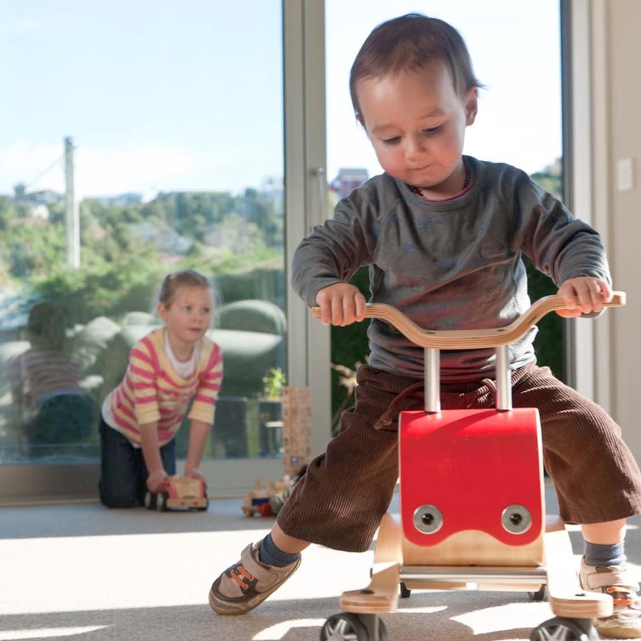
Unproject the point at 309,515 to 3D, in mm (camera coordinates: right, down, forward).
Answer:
(-14, 260, 1330)

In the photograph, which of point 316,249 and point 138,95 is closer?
point 316,249

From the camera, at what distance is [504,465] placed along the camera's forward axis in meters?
1.10

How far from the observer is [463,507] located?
1104mm

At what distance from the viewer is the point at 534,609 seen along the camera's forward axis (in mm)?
1394

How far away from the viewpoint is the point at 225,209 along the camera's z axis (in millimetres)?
3289

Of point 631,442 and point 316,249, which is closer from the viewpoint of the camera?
point 316,249

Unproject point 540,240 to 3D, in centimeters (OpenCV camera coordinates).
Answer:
(30, -11, 136)

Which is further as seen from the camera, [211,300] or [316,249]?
[211,300]

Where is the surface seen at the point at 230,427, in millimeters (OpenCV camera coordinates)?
(-295, 351, 3254)

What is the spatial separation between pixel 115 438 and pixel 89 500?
9.7 inches

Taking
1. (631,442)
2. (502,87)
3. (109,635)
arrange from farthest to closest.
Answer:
(502,87)
(631,442)
(109,635)

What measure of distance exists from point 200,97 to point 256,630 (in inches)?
90.6

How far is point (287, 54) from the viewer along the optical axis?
3287 millimetres

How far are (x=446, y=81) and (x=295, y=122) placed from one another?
204cm

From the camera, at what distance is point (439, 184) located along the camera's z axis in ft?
4.66

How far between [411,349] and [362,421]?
12 centimetres

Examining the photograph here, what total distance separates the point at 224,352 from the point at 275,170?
625 millimetres

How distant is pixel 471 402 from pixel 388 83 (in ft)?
1.45

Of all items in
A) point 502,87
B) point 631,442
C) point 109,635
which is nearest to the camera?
point 109,635

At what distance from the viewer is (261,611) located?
4.66ft

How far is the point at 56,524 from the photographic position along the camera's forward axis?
2.43 m

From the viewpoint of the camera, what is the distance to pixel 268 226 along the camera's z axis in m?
3.31
